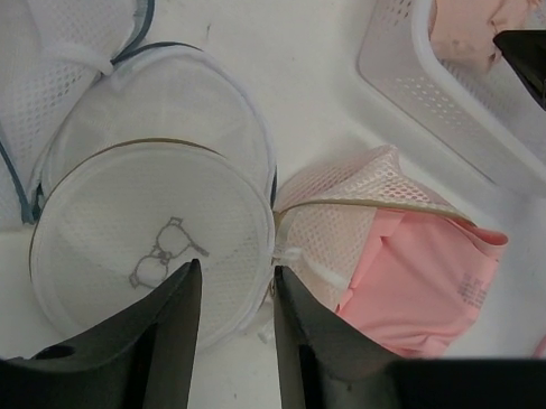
How far back from the lens is the pink garment located at x=418, y=286? 13.5 inches
i need the depth for the spot at pixel x=262, y=2 14.4 inches
Under 6 inches from the camera, the spot at pixel x=159, y=77? Return a boolean. False
